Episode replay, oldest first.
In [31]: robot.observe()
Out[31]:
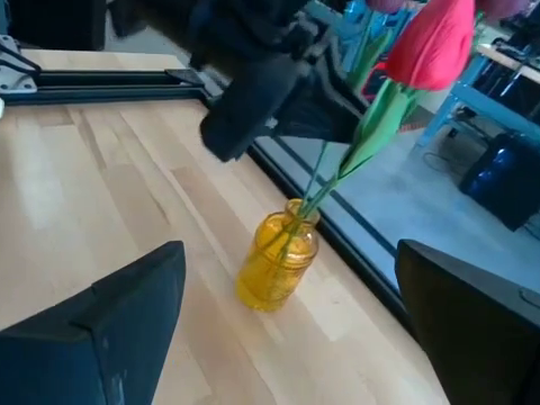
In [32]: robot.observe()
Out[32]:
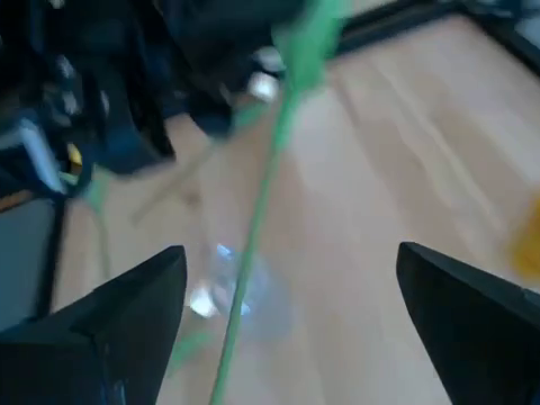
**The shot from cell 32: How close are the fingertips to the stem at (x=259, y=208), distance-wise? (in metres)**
Around 0.389 m, I'd say.

